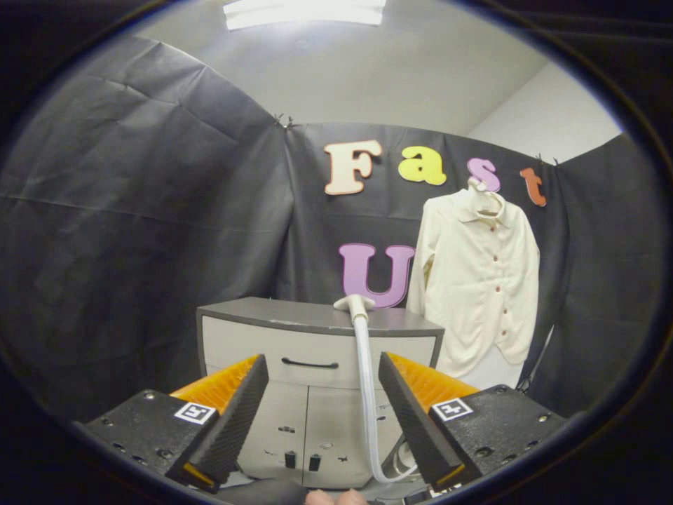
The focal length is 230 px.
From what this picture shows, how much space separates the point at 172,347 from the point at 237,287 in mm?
319

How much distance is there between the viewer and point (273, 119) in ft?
3.043

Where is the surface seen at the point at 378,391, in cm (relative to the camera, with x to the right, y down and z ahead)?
(8.9, 31.8, 37.7)

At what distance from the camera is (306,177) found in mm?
997

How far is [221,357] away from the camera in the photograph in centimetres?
39.5

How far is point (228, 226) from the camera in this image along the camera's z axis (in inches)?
27.61

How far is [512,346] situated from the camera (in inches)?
18.07

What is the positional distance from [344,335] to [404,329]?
0.112 metres

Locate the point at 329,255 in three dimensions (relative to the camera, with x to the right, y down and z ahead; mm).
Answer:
(-31, 15, 965)

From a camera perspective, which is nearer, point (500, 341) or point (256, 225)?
point (500, 341)

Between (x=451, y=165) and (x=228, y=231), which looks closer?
(x=228, y=231)

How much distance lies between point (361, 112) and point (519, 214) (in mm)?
1790

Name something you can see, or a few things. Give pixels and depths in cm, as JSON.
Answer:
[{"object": "black cloth wall", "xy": [140, 232], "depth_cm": 40.1}, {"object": "grey cabinet", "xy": [294, 351], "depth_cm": 39.1}]

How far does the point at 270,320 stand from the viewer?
405 millimetres

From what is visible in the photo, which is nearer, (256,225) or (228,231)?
(228,231)

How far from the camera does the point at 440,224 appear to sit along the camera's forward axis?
0.596 metres

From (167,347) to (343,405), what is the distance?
0.504 meters

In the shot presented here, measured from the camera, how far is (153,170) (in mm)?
404
